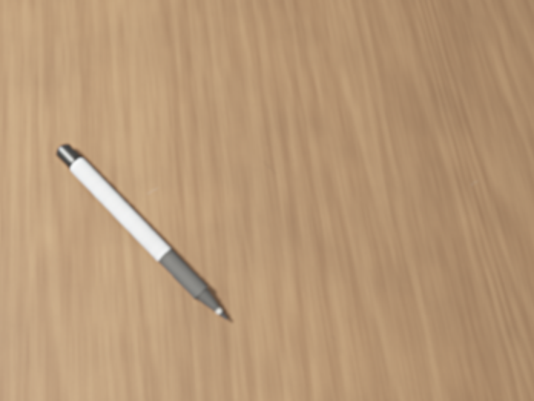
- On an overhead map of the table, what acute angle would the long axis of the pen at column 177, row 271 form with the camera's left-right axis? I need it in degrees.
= 44
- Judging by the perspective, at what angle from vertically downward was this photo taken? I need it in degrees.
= 28
